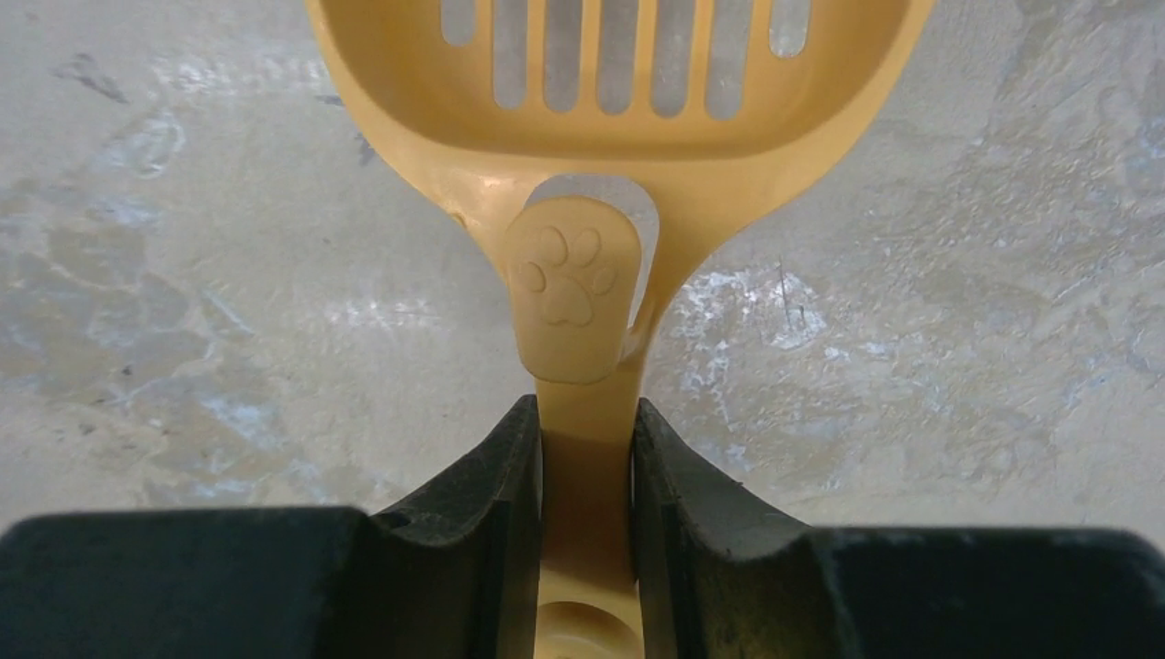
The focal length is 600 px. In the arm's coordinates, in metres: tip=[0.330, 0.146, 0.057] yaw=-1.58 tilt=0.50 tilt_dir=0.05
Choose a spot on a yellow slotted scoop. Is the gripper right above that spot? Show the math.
Yellow slotted scoop: at (563, 295)
Going straight down, the gripper lands at: (586, 443)
Error right in the image ≈ -0.001 m
Error up in the image ≈ 0.046 m
Image right, in the arm's axes = (cos(yaw), sin(yaw)) = (cos(-1.58), sin(-1.58)) = (-0.009, -1.000)
Image up, in the arm's axes = (-sin(yaw), cos(yaw)) = (1.000, -0.009)
Move = error right · image right + error up · image up = -0.001 · (-0.009, -1.000) + 0.046 · (1.000, -0.009) = (0.046, 0.001) m
Goal = tip + move = (0.330, 0.146) + (0.046, 0.001) = (0.376, 0.147) m
Distance to move = √(0.046² + 0.001²) = 0.046 m
Lined up (within 0.02 m)? 0.046 ≥ 0.02, so no
